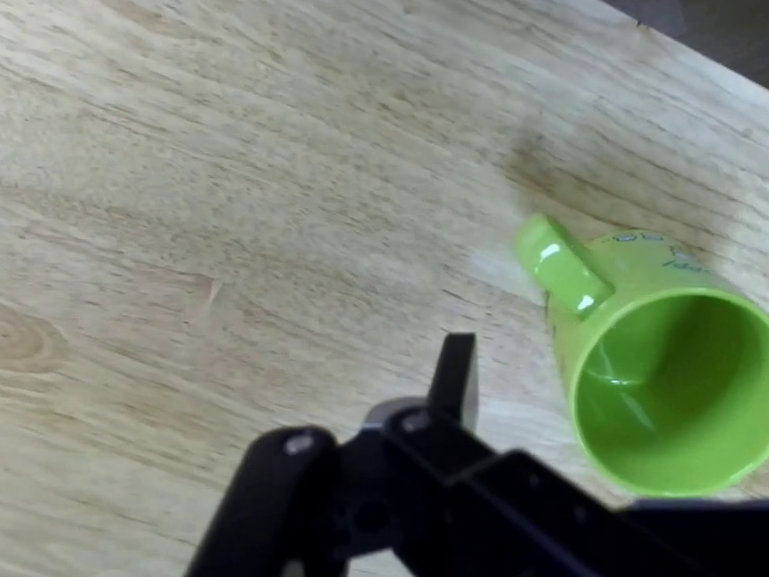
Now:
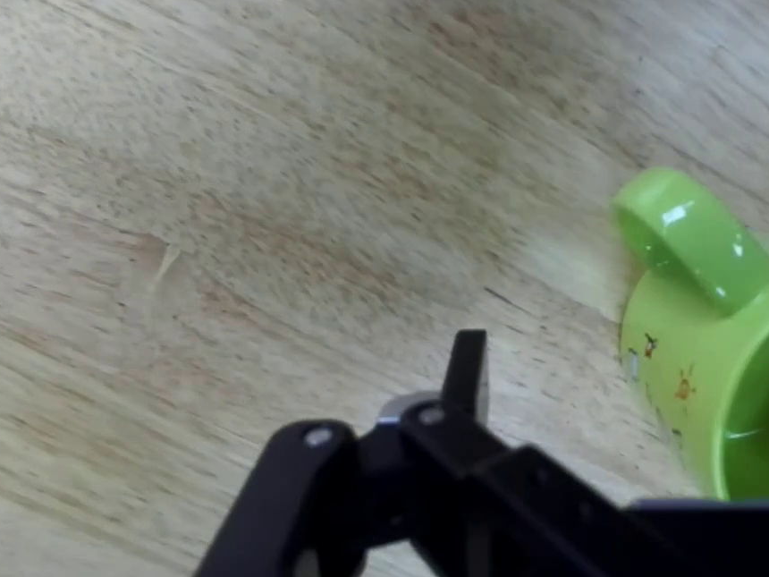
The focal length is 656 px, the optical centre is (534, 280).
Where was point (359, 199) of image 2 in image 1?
[343, 235]
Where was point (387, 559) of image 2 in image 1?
hidden
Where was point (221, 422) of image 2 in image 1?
[266, 398]
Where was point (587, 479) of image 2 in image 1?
[533, 418]
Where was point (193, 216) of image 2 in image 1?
[227, 258]
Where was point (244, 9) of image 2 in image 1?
[243, 109]
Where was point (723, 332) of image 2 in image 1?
[581, 330]
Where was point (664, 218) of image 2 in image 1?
[541, 254]
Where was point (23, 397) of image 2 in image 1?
[130, 391]
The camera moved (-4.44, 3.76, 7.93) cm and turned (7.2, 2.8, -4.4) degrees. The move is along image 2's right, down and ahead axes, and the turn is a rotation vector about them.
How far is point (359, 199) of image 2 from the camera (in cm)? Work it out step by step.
In image 1: (343, 235)
Lens distortion: small
Without the rotation = (343, 235) rotated by (-7.2, -2.8, 4.4) degrees = (309, 301)
Parallax in y = 301 − 199 = 102 px
Pixels from centre = 301 − 280 = 21 px
Depth = (focal length × move down − pixels from centre × move ahead) / parallax = (656 × 3.76 − 21 × 7.93) / 102 = (2466.56 − 166.53) / 102 = 2300.03 / 102 = 22.5 cm
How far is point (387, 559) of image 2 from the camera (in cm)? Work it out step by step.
In image 1: hidden, so can't triangulate
Depth ≈ 25.0 cm
